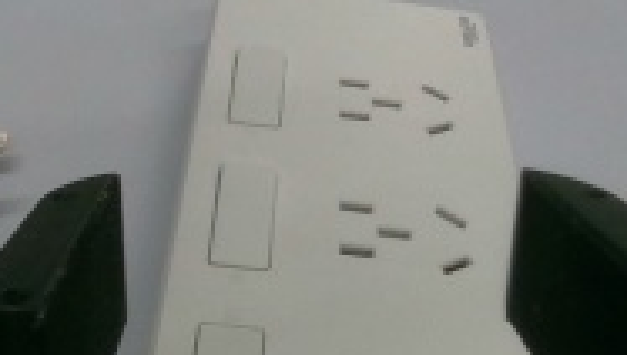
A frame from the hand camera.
[request] What's the 3D distance point (x=397, y=293) to point (x=353, y=88)? Reply in plain English.
[reply] ~0.066m
[request] Guess how far the white power strip at (x=360, y=299) is from the lens. Reply in plain English.
[reply] Its depth is about 0.161m.
[request] Between point (x=155, y=182) and point (x=303, y=336), which is nearer the lens? Reply in plain English.
[reply] The nearer one is point (x=303, y=336).
